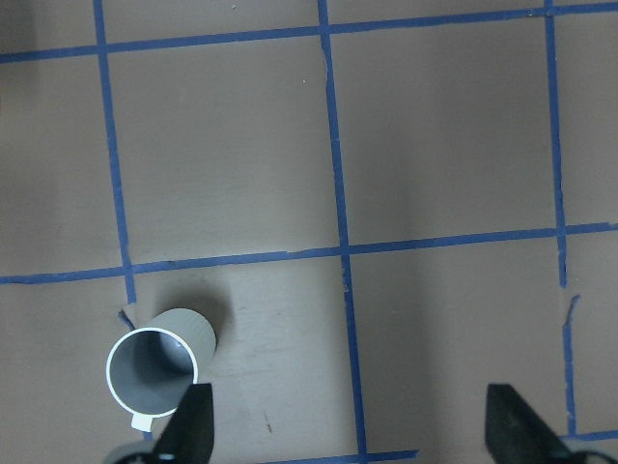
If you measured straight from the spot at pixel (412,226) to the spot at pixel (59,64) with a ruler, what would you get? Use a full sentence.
The real-world distance between the spot at pixel (412,226) and the spot at pixel (59,64) is approximately 419 mm.

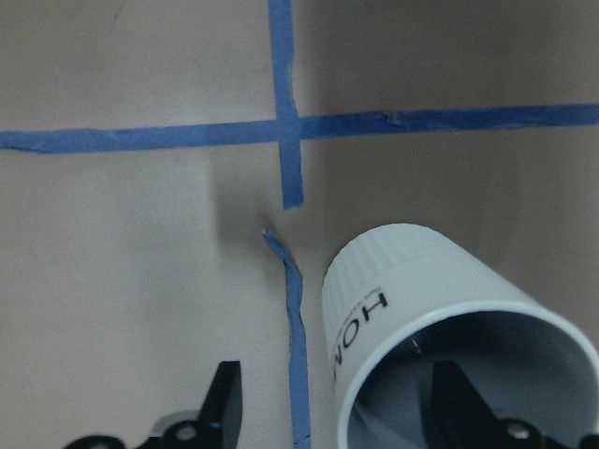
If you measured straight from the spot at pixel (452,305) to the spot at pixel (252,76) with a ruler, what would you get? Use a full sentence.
The real-world distance between the spot at pixel (452,305) and the spot at pixel (252,76) is approximately 129 mm.

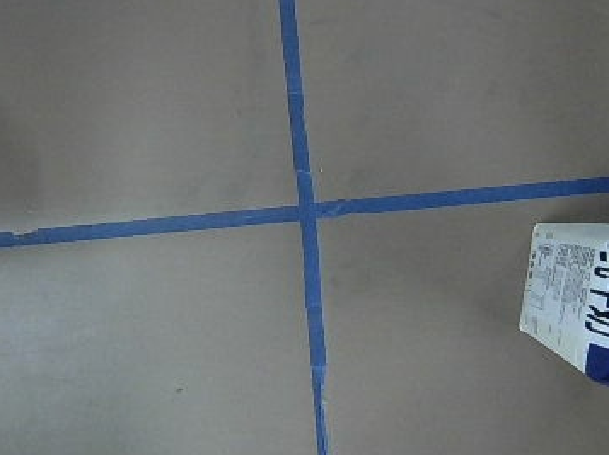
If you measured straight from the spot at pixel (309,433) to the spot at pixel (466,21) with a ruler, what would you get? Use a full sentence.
The real-world distance between the spot at pixel (309,433) and the spot at pixel (466,21) is approximately 285 mm.

